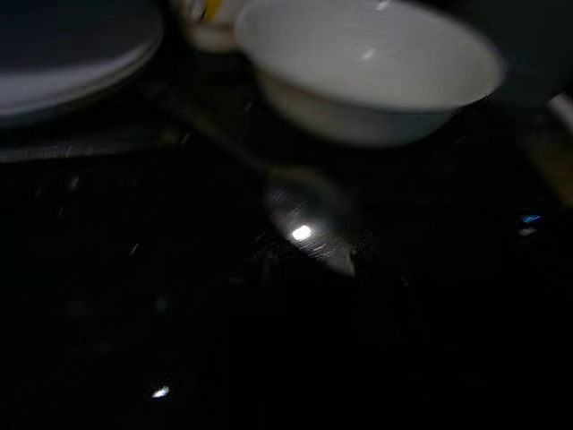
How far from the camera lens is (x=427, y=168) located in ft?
0.756

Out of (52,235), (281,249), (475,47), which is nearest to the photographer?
(281,249)

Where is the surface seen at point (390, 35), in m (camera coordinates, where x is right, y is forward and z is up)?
(0.073, 0.264, 0.127)

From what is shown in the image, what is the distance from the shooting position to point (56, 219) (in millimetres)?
176

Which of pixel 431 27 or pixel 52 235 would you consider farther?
pixel 431 27

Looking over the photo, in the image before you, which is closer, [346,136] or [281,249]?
[281,249]

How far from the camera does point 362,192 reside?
20.8 cm

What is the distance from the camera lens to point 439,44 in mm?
250

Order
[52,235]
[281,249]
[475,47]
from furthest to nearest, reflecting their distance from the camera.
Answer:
[475,47] > [52,235] > [281,249]

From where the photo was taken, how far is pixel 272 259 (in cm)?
11.6

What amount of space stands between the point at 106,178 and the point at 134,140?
0.035 metres

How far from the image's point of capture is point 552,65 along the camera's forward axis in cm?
25.9

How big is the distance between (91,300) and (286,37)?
200 millimetres

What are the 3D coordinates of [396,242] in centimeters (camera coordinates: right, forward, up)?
(5.4, 18.6, -1.6)

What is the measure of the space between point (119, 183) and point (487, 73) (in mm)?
221

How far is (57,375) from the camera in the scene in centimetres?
12.9

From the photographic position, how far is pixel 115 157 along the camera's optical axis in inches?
8.19

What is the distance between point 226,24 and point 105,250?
0.186 m

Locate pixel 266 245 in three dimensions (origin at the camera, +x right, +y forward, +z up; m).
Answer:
(-0.008, 0.123, -0.012)

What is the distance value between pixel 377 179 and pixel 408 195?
0.020 m

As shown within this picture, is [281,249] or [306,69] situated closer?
[281,249]

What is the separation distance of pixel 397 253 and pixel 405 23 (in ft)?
0.581

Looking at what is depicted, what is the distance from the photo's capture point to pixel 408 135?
20.5cm
